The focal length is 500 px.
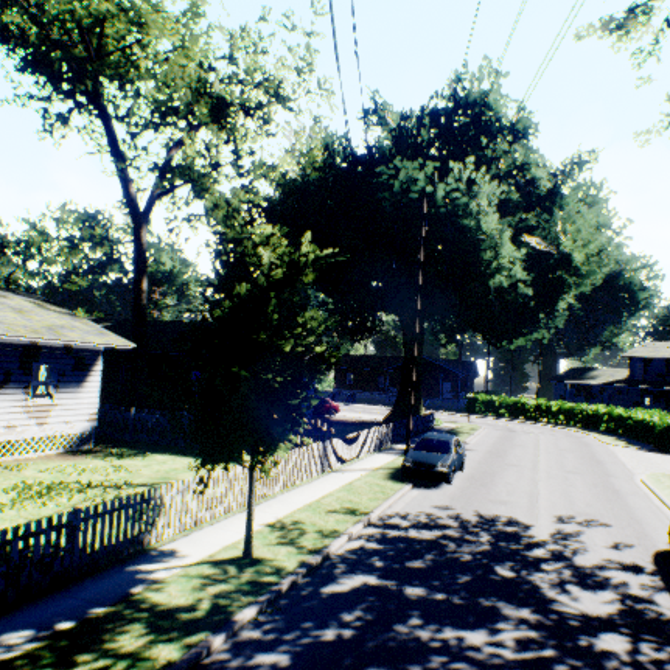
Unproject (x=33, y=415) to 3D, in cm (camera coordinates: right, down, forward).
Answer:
(-1128, 310, 1960)

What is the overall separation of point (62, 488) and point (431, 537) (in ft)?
36.0

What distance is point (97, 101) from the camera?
26.9 metres

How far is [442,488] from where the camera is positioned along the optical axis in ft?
58.6

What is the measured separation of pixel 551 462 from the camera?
81.8 feet

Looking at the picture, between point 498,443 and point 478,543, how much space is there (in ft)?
67.4

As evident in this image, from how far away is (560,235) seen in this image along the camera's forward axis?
35425mm

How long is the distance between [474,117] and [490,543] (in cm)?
3538

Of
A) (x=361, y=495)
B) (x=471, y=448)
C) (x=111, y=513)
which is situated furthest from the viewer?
(x=471, y=448)

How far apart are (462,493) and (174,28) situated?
2474cm

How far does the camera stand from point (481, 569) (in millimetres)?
10383

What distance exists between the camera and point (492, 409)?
5429 cm

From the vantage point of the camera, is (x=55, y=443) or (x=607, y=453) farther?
(x=607, y=453)

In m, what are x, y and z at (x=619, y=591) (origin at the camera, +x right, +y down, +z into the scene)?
(5.82, 5.23, 9.51)

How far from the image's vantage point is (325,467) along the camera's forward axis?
19481 mm

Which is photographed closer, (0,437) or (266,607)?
(266,607)

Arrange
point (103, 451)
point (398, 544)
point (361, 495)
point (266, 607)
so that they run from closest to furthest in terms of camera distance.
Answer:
point (266, 607) < point (398, 544) < point (361, 495) < point (103, 451)

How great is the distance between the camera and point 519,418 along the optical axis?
2035 inches

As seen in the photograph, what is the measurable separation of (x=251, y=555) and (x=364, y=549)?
8.82 ft

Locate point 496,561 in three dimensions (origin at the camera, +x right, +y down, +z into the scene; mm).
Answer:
(3712, 5178, 10866)

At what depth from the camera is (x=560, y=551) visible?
1174cm

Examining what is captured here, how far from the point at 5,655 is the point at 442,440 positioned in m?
15.9

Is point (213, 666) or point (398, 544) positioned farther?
point (398, 544)
